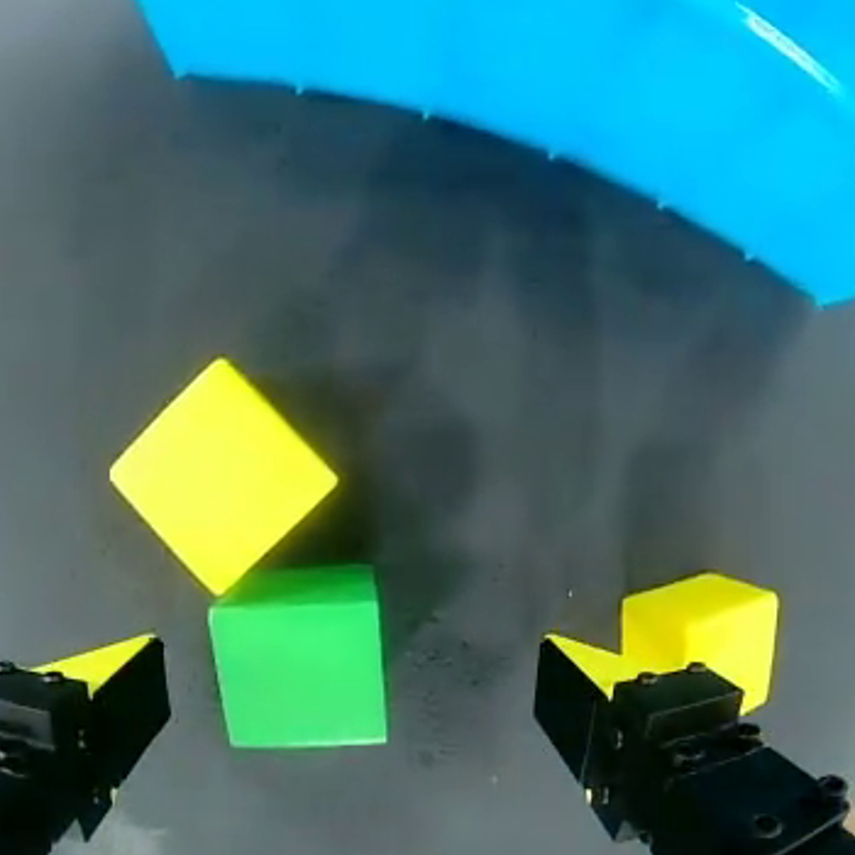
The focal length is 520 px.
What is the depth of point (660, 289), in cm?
11.1
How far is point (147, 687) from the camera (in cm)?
9.0
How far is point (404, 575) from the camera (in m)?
0.110
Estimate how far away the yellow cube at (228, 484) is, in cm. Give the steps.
True size ≈ 2.9 cm
Edges: (160, 413), (280, 539)
Size in pixels = √((280 − 160)² + (539 − 413)²) = 174 px
Distance = focal length × true size / size in pixels = 520 × 2.9 / 174 = 8.7 cm
